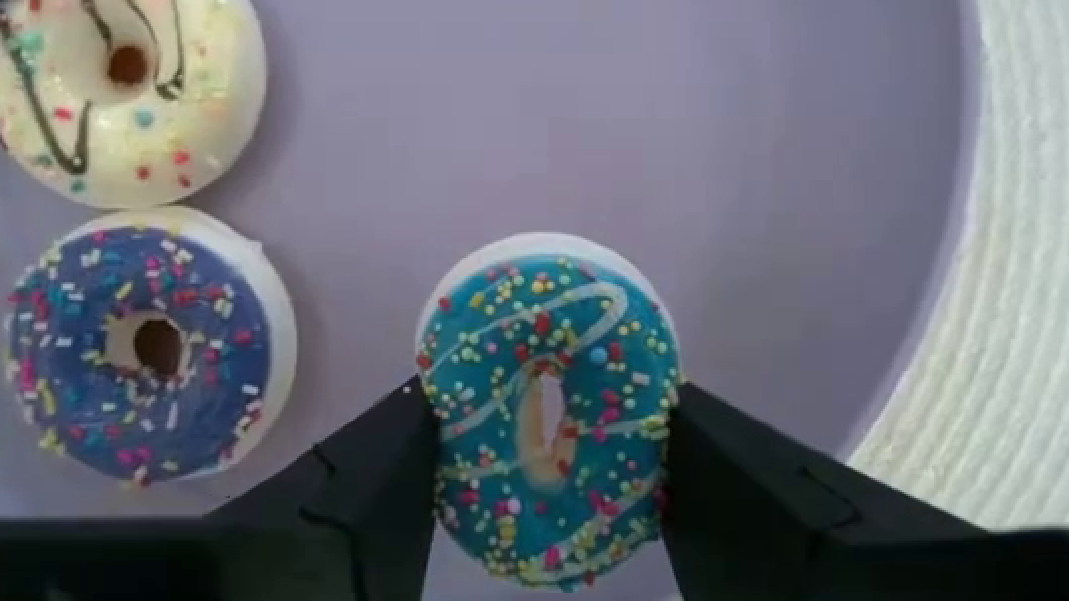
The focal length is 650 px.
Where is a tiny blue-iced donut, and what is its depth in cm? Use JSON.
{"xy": [548, 324], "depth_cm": 8.9}
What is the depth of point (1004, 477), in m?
0.139
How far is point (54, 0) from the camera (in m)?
0.101
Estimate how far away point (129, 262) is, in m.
0.106
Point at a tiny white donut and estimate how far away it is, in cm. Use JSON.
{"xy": [116, 56], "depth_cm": 10.6}
